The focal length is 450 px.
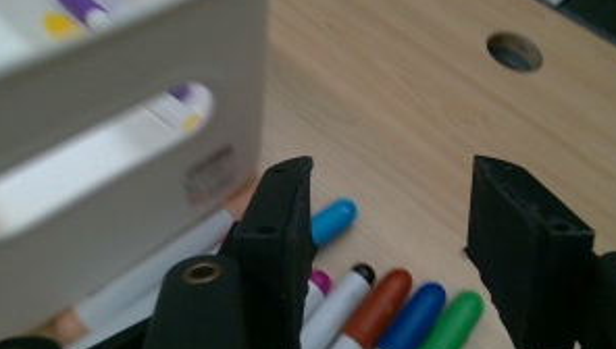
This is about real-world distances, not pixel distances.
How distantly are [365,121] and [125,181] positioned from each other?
0.17 m

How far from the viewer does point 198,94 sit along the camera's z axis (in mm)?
284

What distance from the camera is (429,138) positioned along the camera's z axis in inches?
11.69

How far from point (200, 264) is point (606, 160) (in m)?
0.33

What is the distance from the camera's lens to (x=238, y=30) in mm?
154

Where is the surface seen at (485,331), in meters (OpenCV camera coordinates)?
(0.094, 0.083, 0.232)

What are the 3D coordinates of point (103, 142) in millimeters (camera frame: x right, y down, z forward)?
(-115, -19, 269)

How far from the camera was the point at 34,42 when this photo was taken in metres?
0.31

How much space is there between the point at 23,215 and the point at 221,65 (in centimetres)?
15.0

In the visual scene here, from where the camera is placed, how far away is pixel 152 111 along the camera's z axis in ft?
0.89

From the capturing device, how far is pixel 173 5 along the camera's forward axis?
4.99 inches

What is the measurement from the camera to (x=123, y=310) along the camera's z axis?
8.38 inches

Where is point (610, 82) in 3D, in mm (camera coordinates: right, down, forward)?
(249, -76, 345)

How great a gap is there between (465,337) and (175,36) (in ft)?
0.61

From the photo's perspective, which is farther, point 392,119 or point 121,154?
point 392,119

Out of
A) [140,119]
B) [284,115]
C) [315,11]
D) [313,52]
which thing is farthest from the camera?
[315,11]

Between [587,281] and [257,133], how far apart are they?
0.17m

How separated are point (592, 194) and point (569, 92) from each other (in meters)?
0.09

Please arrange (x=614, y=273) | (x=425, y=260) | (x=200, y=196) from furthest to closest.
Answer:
(x=425, y=260), (x=200, y=196), (x=614, y=273)

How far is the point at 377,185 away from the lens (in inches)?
10.78

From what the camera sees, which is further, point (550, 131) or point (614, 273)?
point (550, 131)

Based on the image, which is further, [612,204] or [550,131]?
[550,131]

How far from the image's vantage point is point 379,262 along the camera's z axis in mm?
248
